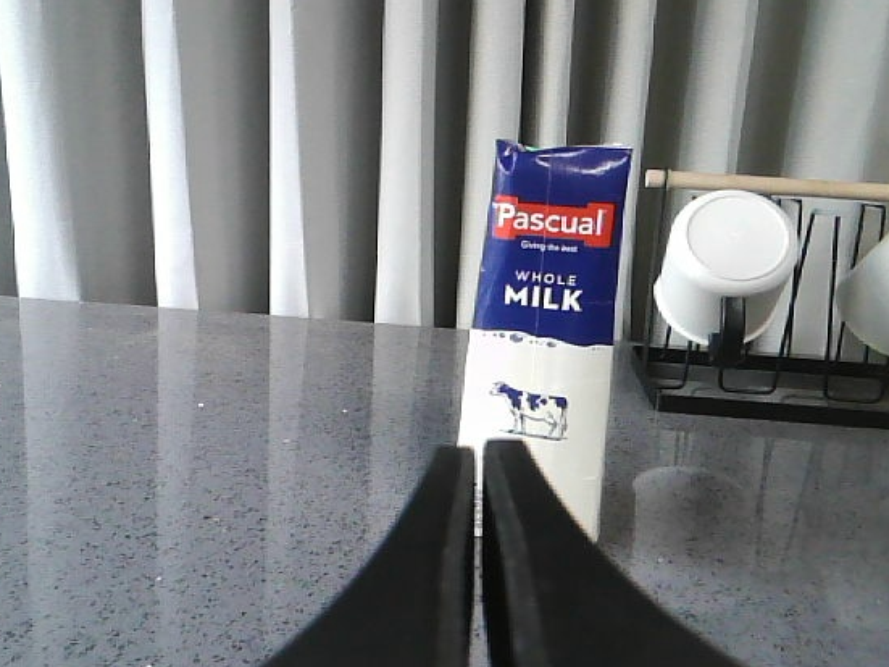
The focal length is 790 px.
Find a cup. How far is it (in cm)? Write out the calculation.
Position in the image: (730, 257)
Edges: (693, 341), (754, 195)
Size in the image = √((754 − 693)² + (341 − 195)²) = 158 px
True size ≈ 11.6 cm
Distance from the camera = focal length × true size / size in the image = 790 × 11.6 / 158 = 58.0 cm
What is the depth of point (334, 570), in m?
0.371
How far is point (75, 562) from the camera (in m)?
0.367
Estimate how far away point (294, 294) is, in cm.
79.7
